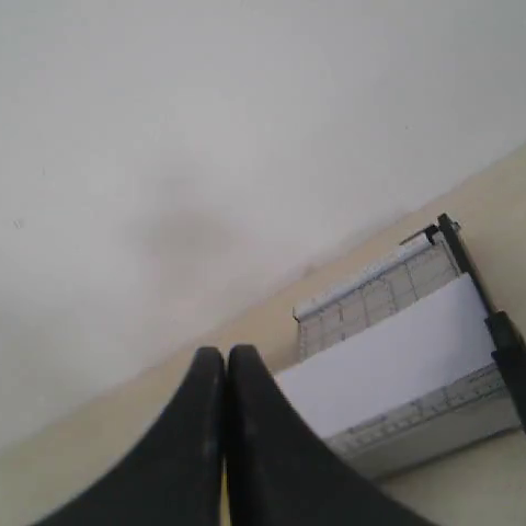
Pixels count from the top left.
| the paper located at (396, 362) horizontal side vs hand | right |
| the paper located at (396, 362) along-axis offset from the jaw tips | 27.6 cm |
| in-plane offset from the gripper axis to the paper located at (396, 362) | right by 14.0 cm and down by 17.5 cm |
